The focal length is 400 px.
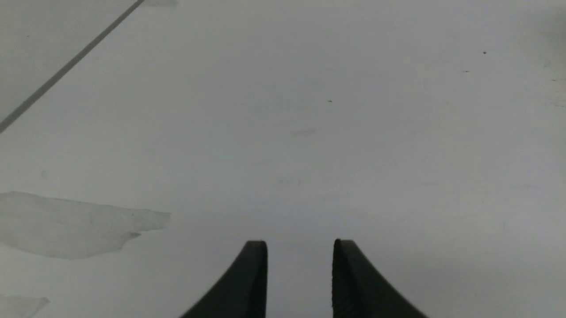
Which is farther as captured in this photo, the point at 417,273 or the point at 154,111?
the point at 154,111

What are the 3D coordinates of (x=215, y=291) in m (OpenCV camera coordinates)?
(-0.015, 0.028, 0.086)

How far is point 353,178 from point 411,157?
0.167ft

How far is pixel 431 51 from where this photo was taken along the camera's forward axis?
0.425m

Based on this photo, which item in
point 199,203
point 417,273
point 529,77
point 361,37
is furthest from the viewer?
point 361,37

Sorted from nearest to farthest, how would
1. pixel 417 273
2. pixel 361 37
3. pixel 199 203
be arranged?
pixel 417 273, pixel 199 203, pixel 361 37

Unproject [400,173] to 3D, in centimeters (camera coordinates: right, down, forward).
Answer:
(8.5, 0.7, 29.5)

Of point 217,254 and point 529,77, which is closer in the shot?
point 217,254

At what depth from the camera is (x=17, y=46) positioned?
45.4 cm

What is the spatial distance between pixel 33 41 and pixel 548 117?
53.7cm

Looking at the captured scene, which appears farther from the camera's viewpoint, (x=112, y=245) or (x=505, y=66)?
(x=505, y=66)

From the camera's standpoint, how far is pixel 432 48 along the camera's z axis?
0.428 meters

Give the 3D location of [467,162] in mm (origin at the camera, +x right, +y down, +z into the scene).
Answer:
(137, -1, 302)

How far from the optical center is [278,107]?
0.359 meters

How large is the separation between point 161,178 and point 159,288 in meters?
0.091

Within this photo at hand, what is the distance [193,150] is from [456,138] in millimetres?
211

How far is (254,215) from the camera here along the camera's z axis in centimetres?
26.9

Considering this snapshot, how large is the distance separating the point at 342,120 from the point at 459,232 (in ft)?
0.438

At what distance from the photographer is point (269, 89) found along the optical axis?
379 millimetres

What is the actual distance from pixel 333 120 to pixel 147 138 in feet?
0.512

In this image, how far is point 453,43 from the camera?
43.5cm

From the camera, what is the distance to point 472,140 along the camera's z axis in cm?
32.0

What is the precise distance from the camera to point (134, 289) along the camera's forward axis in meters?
0.232
